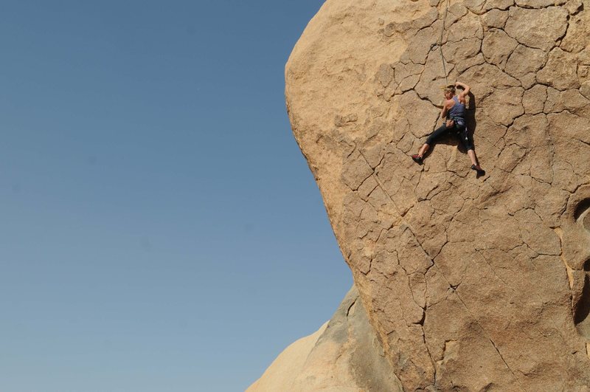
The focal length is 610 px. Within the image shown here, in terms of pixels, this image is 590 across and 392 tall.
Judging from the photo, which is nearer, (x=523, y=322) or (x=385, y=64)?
(x=523, y=322)

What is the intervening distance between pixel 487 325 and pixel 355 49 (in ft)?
11.3

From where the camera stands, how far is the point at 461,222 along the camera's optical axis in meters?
6.29

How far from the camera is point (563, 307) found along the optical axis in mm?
5816

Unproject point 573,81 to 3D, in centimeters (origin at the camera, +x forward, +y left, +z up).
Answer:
(601, -273, 112)

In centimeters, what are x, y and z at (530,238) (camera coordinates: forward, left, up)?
(597, -229, -42)

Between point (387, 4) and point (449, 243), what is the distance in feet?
9.51

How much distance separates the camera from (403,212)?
664 cm

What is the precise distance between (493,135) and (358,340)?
3588 millimetres

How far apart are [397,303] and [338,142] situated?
1969mm

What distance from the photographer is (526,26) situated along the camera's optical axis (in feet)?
20.5

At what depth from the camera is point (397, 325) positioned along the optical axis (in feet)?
21.7

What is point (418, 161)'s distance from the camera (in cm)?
663

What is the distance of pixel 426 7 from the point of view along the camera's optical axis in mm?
6883

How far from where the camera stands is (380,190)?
685 centimetres

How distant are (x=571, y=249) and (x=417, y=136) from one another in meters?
1.94

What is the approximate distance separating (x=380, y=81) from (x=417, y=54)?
0.49m

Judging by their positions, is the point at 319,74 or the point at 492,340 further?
the point at 319,74

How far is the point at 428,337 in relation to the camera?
6422mm

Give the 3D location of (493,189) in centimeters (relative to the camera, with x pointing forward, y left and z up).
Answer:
(618, -200, 7)
